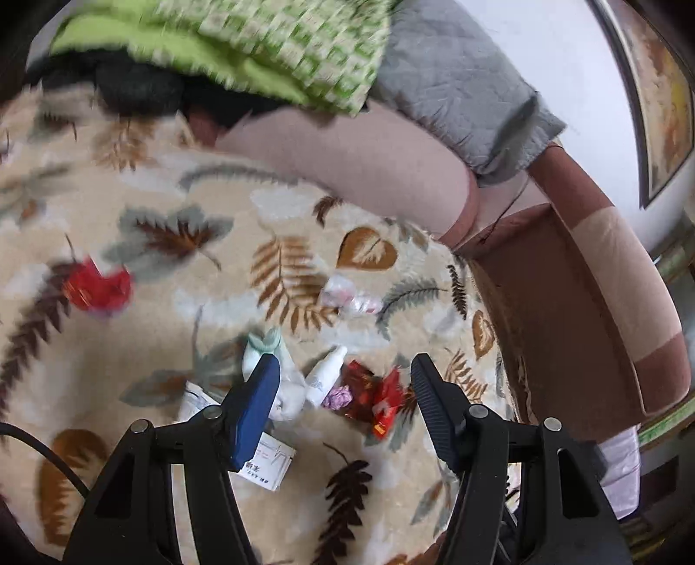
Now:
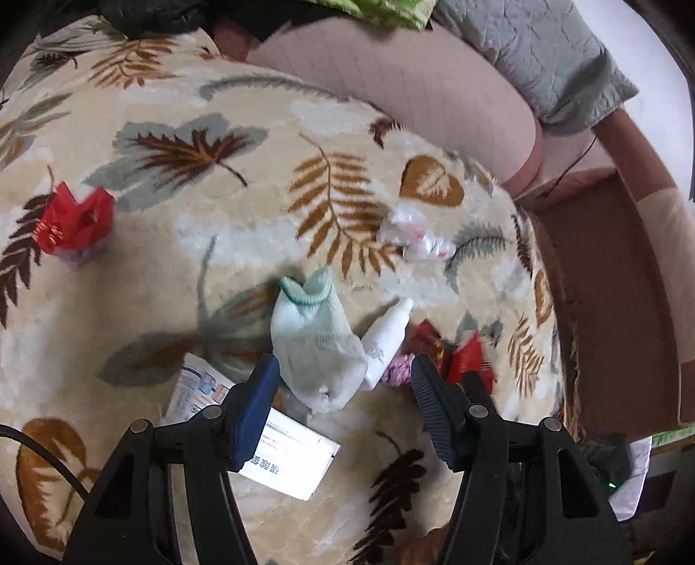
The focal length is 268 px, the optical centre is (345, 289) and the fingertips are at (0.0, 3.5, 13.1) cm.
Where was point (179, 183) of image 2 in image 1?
[172, 263]
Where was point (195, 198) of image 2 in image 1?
[185, 277]
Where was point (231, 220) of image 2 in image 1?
[212, 294]
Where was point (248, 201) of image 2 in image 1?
[222, 280]
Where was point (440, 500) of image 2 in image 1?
[391, 503]
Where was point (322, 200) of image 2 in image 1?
[274, 276]
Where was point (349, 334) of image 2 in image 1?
[293, 369]
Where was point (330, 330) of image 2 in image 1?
[281, 367]
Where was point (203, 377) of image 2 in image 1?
[199, 398]
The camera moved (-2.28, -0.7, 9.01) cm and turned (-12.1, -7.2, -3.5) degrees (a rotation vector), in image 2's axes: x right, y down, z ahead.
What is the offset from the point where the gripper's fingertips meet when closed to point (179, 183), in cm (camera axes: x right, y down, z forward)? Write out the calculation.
In image 1: (172, 263)
Lens distortion: noticeable, but triangulation still works here
With the camera's turn undone = (172, 263) rotated by (12.1, 7.2, 3.5) degrees = (213, 198)
Parallax in x = 213 - 179 = 34 px
Pixels from centre = 213 - 345 = -132 px
Depth = (focal length · move right - pixels from centre · move ahead) / parallax = (268 · (-2.28) - (-132) · 9.01) / 34 = (-611.04 - (-1189.32)) / 34 = 578.28 / 34 = 17.0 cm
Right of the camera ≈ -13.2 cm
Down from the camera ≈ -8.4 cm
Offset = (right, down, depth) - fingertips = (-13.2, -8.4, 17.0) - (0.0, 3.5, 13.1) = (-13.2, -11.9, 3.9) cm
Would closing now pinch that exact spot? no
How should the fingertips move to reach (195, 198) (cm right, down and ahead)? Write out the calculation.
In image 1: (185, 277)
Lens distortion: too large to triangulate
Depth by eye ≈ 17.4 cm
Right of the camera ≈ -11.6 cm
Down from the camera ≈ -6.9 cm
Offset = (right, down, depth) - fingertips = (-11.6, -6.9, 17.4) - (0.0, 3.5, 13.1) = (-11.6, -10.4, 4.3) cm
Would closing now pinch that exact spot? no
